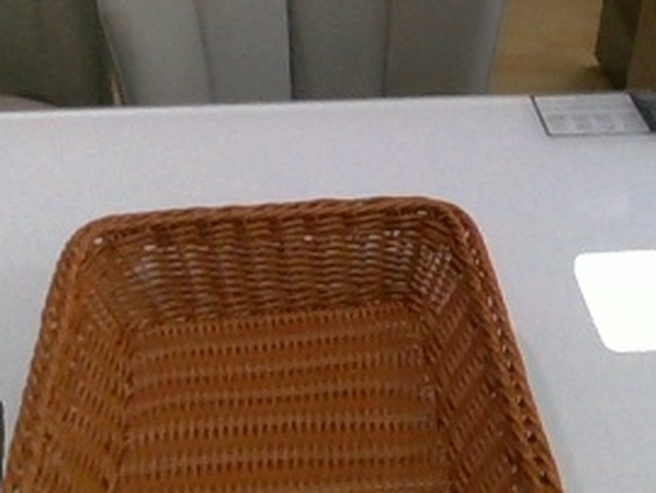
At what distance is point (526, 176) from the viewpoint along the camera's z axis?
0.77m

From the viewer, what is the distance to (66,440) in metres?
0.47

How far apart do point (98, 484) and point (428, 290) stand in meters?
0.23

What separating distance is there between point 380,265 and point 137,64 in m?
0.51

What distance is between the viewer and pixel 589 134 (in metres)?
0.82

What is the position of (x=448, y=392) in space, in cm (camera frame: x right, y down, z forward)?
(6.6, 7.9, 53.5)

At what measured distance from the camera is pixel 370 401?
543mm

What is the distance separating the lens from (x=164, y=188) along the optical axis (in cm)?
73.9

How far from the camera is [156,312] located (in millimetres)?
596

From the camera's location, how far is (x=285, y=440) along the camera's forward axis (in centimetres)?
52.1

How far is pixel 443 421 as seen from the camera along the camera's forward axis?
528 millimetres

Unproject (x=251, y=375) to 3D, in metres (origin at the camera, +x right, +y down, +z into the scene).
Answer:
(-0.044, 0.073, 0.561)

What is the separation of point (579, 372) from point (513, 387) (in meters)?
0.12

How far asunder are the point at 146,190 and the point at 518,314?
0.30m

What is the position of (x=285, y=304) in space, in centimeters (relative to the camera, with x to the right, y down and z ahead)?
(-2.6, 3.6, 60.5)

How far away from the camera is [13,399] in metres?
0.56

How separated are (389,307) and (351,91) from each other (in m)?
0.59

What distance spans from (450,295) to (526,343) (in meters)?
0.07
